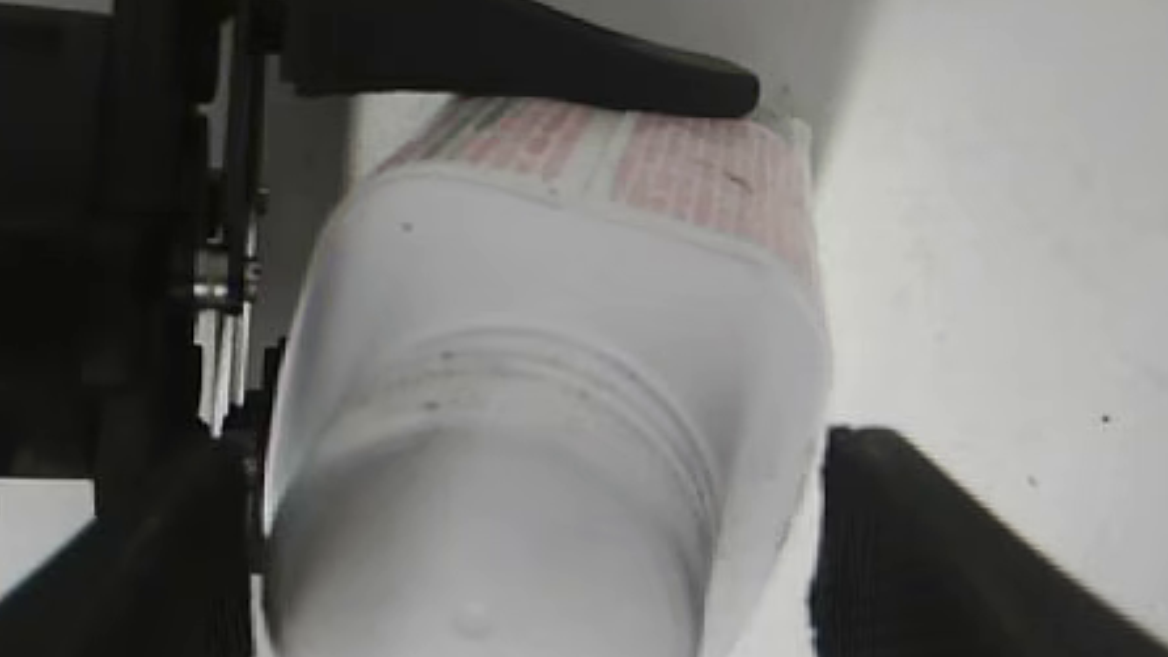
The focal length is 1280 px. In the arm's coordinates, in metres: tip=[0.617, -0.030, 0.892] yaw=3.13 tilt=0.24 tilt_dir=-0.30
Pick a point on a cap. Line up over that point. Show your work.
Cap: pixel (483, 637)
Where the gripper would land: (536, 528)
Error right in the picture ≈ -0.001 m
Error up in the picture ≈ -0.002 m
Picture right, in the arm's axes = (cos(yaw), sin(yaw)) = (cos(3.13), sin(3.13)) = (-1.000, 0.012)
Picture up, in the arm's axes = (-sin(yaw), cos(yaw)) = (-0.012, -1.000)
Move = error right · picture right + error up · picture up = -0.001 · (-1.000, 0.012) + (-0.002) · (-0.012, -1.000) = (0.001, 0.002) m
Target = tip + move = (0.617, -0.030) + (0.001, 0.002) = (0.618, -0.028) m
Length of the move = √(0.001² + 0.002²) = 0.002 m
Lined up already (within 0.02 m)? 0.002 < 0.02, so yes
